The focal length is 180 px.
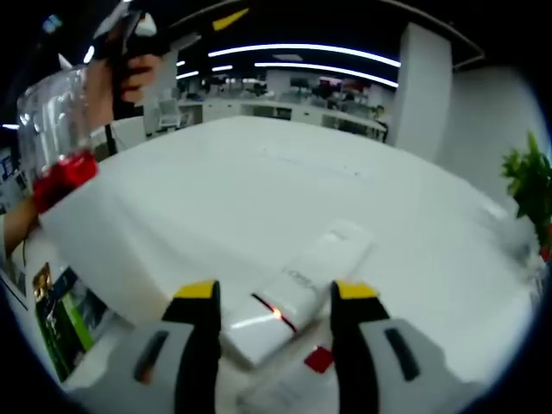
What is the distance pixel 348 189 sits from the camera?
0.299m

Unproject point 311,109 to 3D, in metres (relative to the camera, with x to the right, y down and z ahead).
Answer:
(0.456, -1.177, 1.989)

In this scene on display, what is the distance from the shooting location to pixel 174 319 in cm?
6.1

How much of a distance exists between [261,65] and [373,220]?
5.420 metres

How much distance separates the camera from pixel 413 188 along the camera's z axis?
0.343 meters

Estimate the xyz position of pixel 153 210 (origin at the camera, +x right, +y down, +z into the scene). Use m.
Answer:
(-0.170, 0.008, 0.211)

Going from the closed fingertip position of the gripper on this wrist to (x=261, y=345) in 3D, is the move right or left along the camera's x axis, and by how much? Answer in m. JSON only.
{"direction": "left", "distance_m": 0.019}

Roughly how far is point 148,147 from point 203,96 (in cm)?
511.0

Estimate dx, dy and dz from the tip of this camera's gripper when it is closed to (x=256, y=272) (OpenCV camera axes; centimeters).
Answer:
(-2.8, 0.6, 2.5)

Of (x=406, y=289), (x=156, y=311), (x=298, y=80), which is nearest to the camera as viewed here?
(x=156, y=311)

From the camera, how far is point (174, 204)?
22.5 centimetres

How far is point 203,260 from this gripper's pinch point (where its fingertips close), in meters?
0.085

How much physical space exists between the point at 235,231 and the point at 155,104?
3997 mm

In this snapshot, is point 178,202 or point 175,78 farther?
point 175,78

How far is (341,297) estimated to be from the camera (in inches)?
3.28

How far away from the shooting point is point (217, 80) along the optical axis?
411.3 centimetres

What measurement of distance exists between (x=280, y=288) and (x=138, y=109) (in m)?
4.585

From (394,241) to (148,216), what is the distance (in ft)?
1.075

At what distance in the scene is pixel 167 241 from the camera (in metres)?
0.170

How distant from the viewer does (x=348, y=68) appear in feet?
11.523

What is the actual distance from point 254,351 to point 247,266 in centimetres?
8.7

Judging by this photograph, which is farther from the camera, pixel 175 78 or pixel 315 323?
pixel 175 78

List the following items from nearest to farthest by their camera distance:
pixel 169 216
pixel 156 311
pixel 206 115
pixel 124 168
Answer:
pixel 156 311, pixel 169 216, pixel 124 168, pixel 206 115

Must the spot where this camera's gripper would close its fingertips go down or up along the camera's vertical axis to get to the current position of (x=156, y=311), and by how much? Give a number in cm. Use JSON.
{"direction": "down", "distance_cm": 3.3}

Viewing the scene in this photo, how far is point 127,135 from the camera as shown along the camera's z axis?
1199 millimetres

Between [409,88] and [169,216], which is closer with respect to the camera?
[169,216]

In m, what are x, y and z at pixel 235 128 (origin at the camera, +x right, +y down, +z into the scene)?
(-0.157, -0.307, 0.665)
